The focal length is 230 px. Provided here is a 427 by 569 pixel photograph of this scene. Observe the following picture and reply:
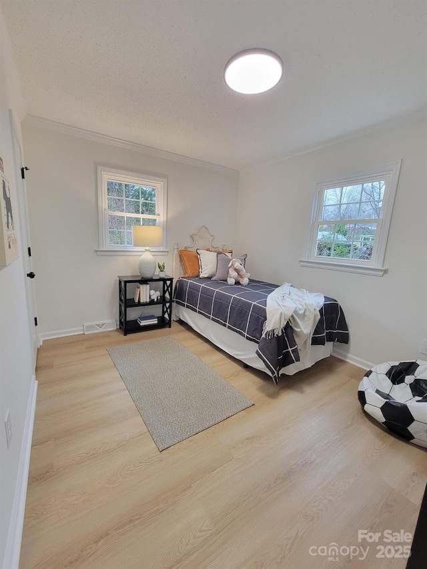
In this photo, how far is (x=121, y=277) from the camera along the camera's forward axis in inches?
121

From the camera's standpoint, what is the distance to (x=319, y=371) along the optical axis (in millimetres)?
2426

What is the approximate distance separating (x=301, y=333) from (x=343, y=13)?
6.73 feet

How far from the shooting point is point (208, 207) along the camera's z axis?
382 centimetres

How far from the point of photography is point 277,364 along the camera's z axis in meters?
1.98

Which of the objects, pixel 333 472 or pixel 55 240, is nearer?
pixel 333 472

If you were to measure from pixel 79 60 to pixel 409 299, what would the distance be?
3313 millimetres

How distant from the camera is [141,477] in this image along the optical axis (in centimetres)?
127

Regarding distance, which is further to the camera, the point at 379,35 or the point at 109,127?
the point at 109,127

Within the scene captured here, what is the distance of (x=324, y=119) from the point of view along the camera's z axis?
225 cm

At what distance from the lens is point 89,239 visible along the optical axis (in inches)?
115

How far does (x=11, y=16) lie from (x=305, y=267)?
322cm

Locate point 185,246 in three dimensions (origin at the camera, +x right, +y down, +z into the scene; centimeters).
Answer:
(-45, -61, 370)

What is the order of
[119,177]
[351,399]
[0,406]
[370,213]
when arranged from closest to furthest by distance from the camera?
[0,406] < [351,399] < [370,213] < [119,177]

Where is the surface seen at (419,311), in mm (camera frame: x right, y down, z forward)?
(1903, 253, 2148)

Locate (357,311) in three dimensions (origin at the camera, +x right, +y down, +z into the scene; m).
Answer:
(1.60, 0.30, 2.58)

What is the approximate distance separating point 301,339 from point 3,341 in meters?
2.05

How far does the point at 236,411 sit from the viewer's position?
179 centimetres

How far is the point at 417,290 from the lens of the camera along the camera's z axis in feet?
7.06

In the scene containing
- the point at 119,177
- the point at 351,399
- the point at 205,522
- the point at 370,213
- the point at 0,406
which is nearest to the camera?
the point at 0,406

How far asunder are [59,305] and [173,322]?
1509 millimetres

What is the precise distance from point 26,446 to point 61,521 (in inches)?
18.8

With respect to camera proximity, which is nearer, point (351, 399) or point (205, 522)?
point (205, 522)
